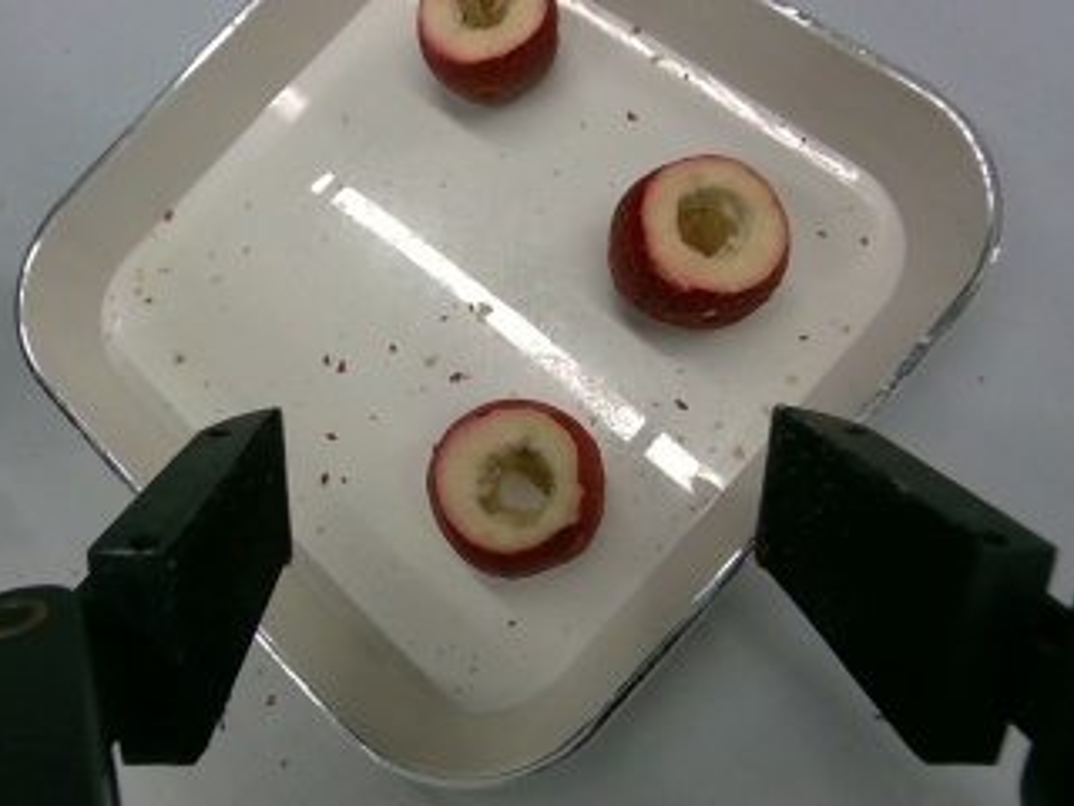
Would the robot find the red fruit slice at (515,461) narrow enough for its fingers, which open to 6.7 cm?
[a] No
[b] Yes
b
Tell me whether the shallow white rectangular tray at (320,253) needs to go down or up in the image to reach the red fruit slice.
[a] up
[b] down
b
To get the red fruit slice over to the shallow white rectangular tray at (320,253), would it have to go right or left in the image?
[a] left
[b] right
a
